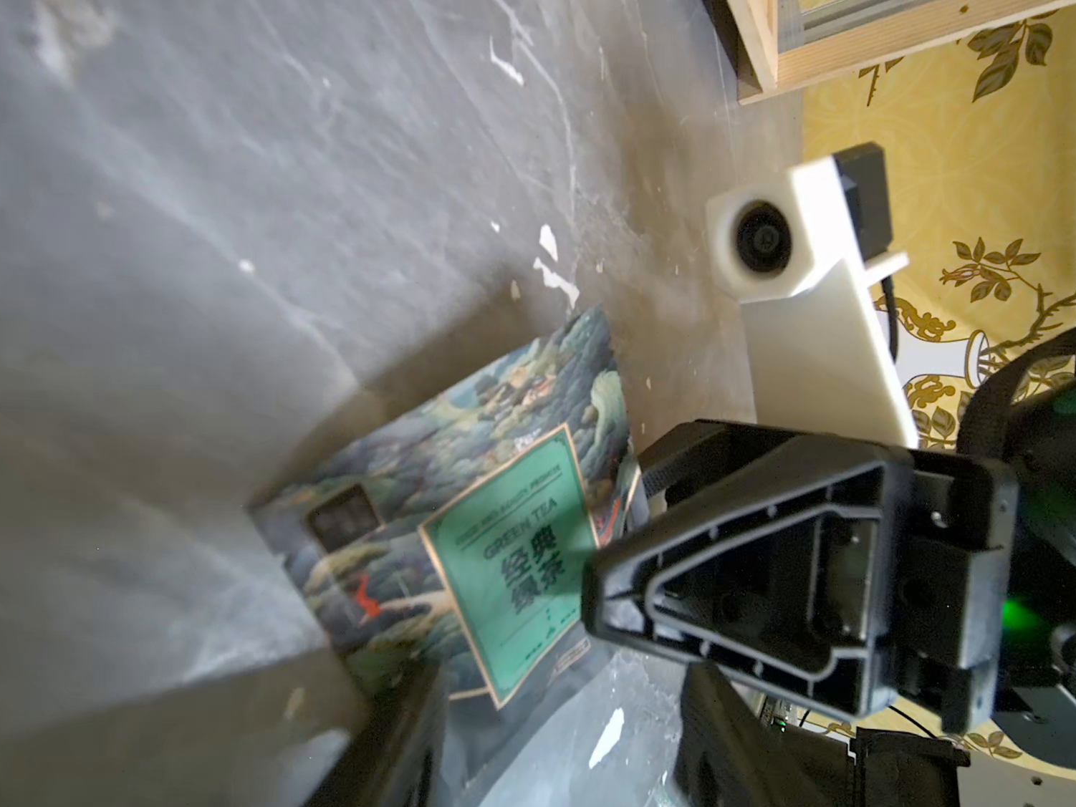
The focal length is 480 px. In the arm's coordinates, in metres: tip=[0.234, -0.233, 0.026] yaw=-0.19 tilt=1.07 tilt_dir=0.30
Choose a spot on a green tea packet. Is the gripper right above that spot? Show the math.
Green tea packet: pixel (505, 567)
Spot straight below the gripper: (473, 657)
Offset right in the picture ≈ 0.009 m
Offset up in the picture ≈ 0.017 m
Picture right, in the arm's axes = (cos(yaw), sin(yaw)) = (cos(-0.19), sin(-0.19)) = (0.982, -0.189)
Picture up, in the arm's axes = (-sin(yaw), cos(yaw)) = (0.189, 0.982)
Move = offset right · picture right + offset up · picture up = 0.009 · (0.982, -0.189) + 0.017 · (0.189, 0.982) = (0.012, 0.015) m
Goal = tip + move = (0.234, -0.233) + (0.012, 0.015) = (0.246, -0.218) m
Distance to move = √(0.012² + 0.015²) = 0.019 m
Lined up (within 0.02 m)? 0.019 < 0.02, so yes
